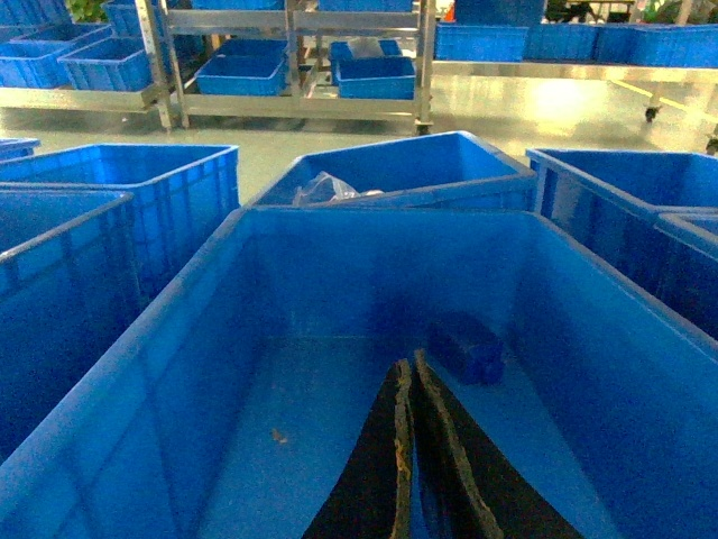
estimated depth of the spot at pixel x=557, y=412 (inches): 15.8
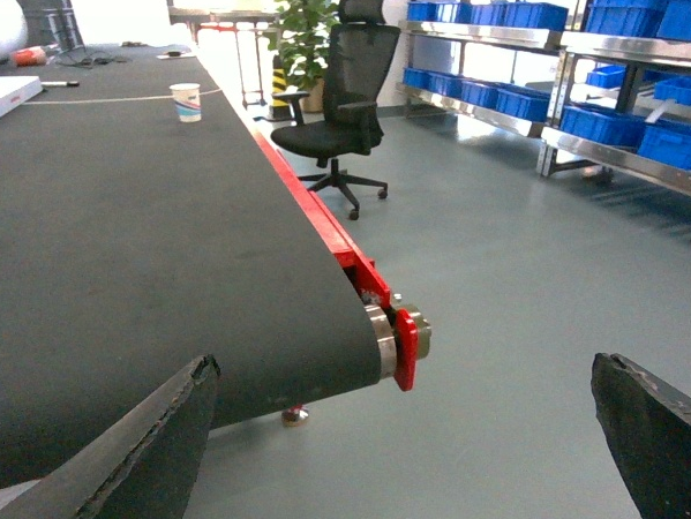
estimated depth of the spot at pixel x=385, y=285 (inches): 21.4
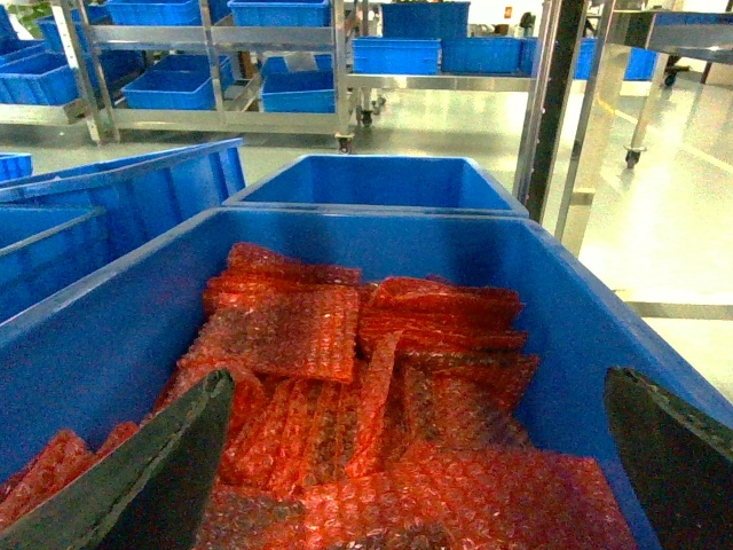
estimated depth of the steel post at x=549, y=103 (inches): 27.5
